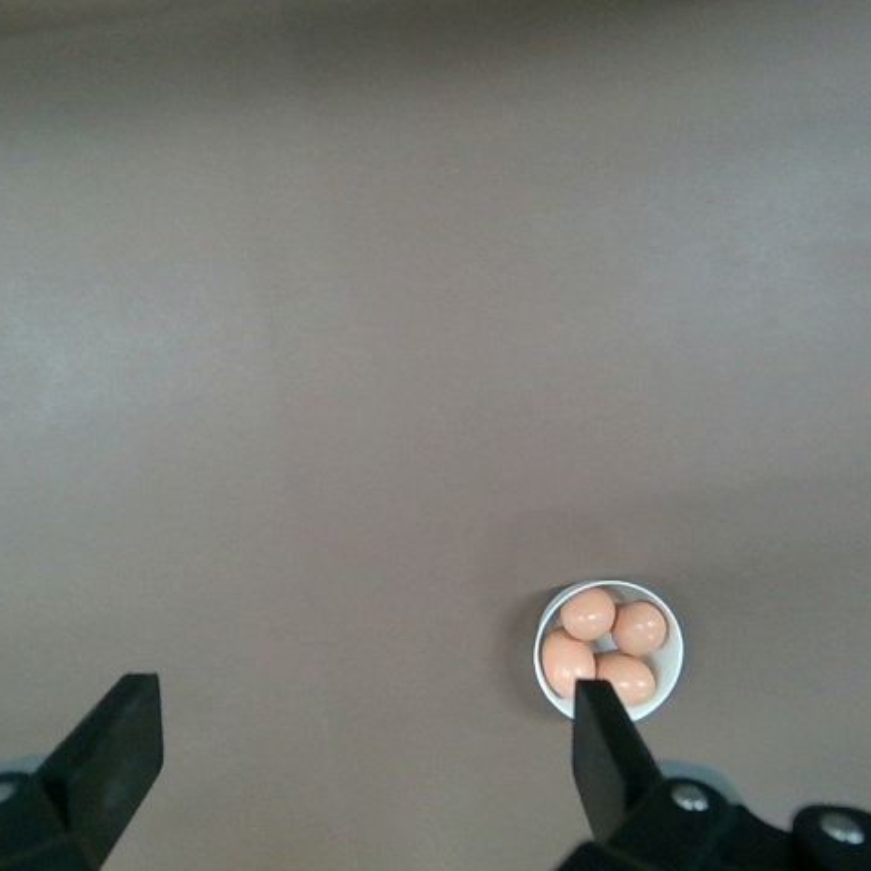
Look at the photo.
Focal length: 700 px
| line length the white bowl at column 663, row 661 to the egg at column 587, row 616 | 3.1 inches |
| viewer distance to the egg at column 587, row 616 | 21.2 inches |
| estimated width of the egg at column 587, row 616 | 1.7 inches |
